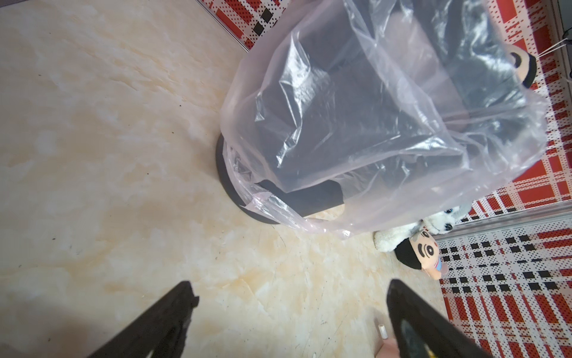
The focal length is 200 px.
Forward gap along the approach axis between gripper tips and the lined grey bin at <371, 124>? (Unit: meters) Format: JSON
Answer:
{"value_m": 0.055}
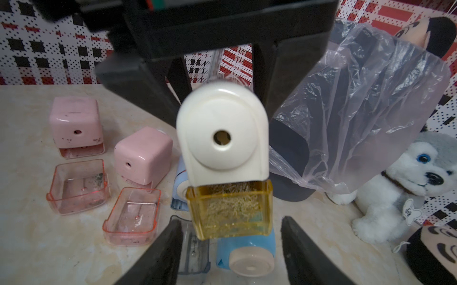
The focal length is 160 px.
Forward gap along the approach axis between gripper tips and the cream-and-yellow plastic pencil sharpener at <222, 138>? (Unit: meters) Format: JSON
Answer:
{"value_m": 0.008}
